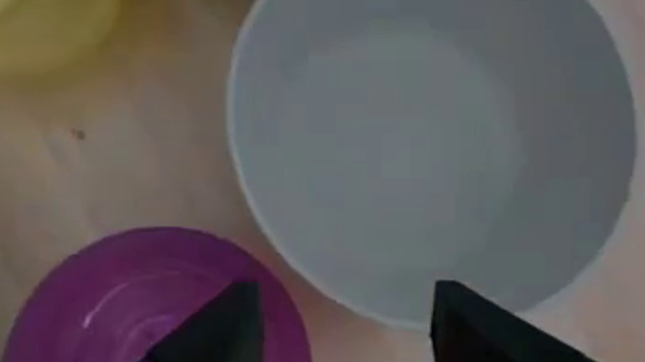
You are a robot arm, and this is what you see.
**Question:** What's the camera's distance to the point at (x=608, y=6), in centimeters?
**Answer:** Close to 34.4 cm.

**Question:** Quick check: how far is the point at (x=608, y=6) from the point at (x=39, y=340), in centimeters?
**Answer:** approx 33.4 cm

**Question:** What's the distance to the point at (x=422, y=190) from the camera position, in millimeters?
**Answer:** The point at (x=422, y=190) sits about 306 mm away.

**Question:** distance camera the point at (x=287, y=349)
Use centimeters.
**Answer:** That's 24.2 cm.

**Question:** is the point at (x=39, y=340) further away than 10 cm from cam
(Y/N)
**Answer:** Y

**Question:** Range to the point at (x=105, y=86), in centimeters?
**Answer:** About 28.5 cm from the camera.

